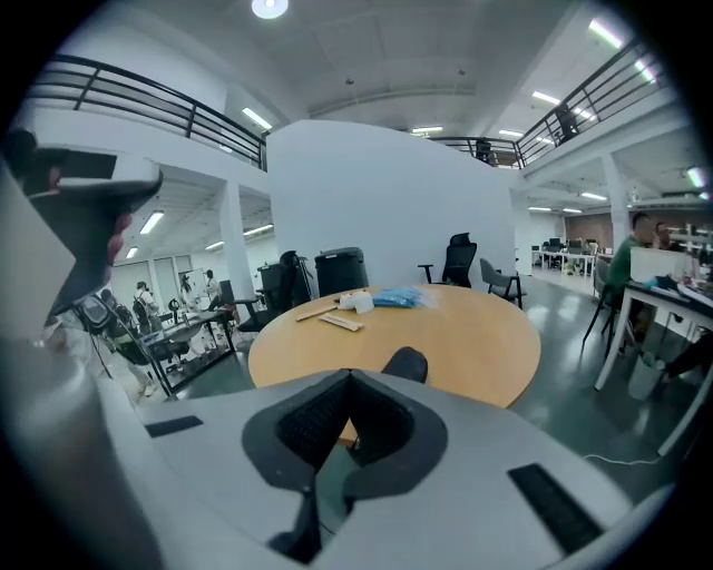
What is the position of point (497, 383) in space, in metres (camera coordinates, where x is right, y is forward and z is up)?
(0.244, 0.212, -0.166)

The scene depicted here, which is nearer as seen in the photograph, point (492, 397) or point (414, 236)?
point (492, 397)

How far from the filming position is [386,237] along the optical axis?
7.525 feet

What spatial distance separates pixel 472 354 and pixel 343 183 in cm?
258.4

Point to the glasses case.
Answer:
(404, 363)

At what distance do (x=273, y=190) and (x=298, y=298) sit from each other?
190.5 centimetres

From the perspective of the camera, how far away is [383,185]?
2160 mm

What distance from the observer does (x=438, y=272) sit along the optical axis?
7.436 ft

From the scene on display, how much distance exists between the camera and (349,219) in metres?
2.33

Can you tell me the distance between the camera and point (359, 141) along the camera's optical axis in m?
2.08

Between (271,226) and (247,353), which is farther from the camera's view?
(271,226)

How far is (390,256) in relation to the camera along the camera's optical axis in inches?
91.74

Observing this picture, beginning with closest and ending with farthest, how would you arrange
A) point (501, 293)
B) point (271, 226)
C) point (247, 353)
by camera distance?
point (501, 293)
point (247, 353)
point (271, 226)

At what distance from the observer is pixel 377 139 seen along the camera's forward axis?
204.0cm

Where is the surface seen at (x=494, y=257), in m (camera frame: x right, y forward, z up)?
(2.109, 2.102, 0.438)

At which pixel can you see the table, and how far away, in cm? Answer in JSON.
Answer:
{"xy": [456, 334], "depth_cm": 39.2}

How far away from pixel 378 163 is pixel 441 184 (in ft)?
3.17

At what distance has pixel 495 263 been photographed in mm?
2111

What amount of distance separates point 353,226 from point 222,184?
1.97 metres
